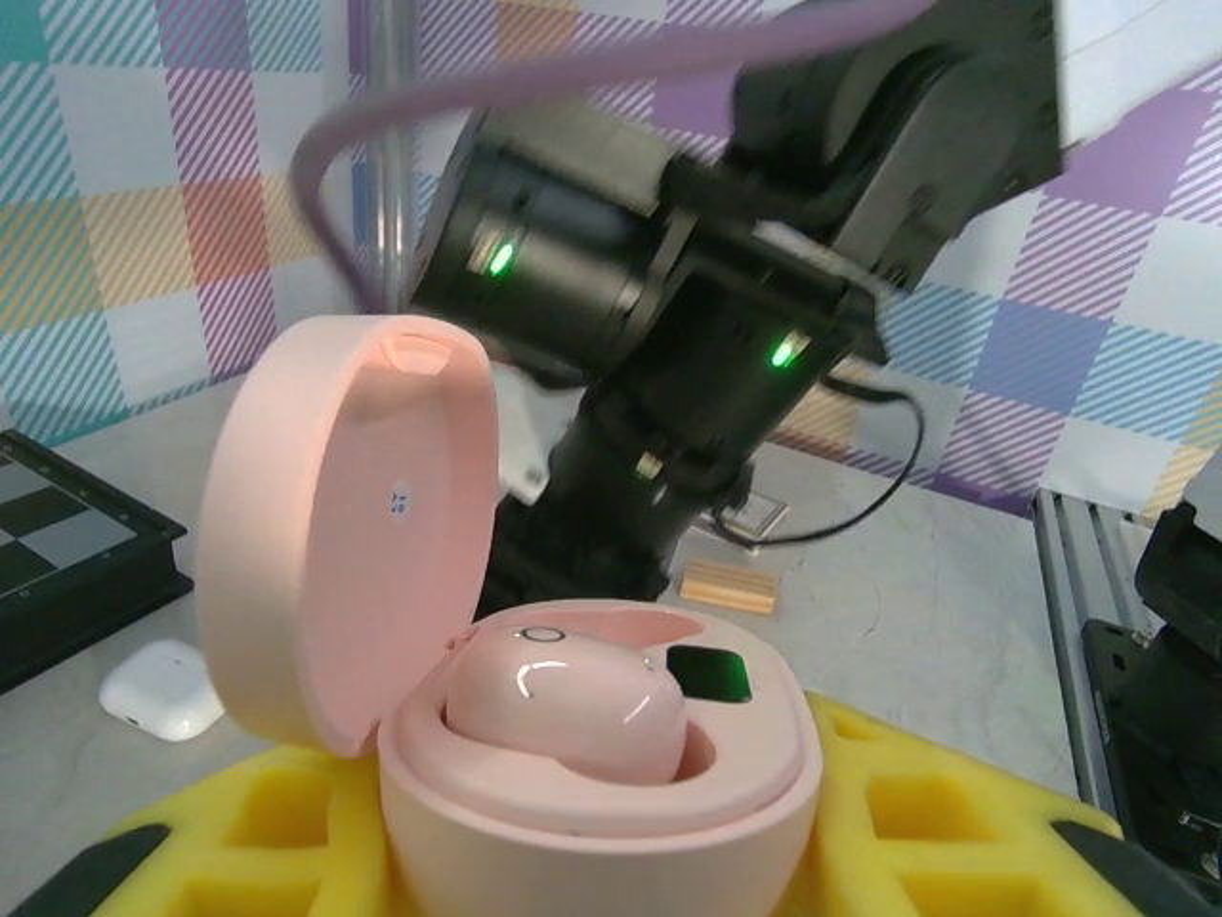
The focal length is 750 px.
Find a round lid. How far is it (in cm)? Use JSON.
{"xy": [354, 537], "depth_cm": 7.0}
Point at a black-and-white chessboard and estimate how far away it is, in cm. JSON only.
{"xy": [65, 554], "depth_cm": 39.3}
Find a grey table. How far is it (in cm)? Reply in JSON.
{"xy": [917, 612], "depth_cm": 51.2}
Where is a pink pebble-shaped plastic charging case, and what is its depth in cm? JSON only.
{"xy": [573, 801], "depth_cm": 5.1}
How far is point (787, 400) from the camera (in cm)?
22.3
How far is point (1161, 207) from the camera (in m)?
0.587
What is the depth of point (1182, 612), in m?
0.374
